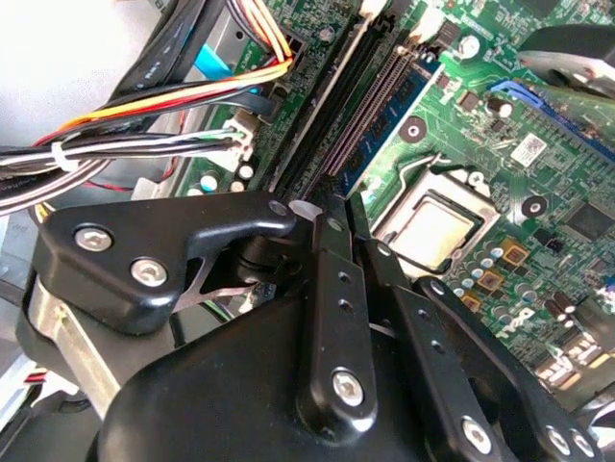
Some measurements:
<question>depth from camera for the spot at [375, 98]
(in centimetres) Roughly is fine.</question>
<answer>about 16 cm</answer>
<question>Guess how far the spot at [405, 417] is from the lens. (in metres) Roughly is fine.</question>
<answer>about 0.07 m</answer>
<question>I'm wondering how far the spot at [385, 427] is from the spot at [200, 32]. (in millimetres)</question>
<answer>about 114 mm</answer>
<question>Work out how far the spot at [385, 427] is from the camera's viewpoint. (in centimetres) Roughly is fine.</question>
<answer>about 7 cm</answer>
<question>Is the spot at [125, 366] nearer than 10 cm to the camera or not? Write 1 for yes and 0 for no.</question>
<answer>1</answer>
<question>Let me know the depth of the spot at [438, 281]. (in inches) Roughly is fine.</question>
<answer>about 5 in</answer>
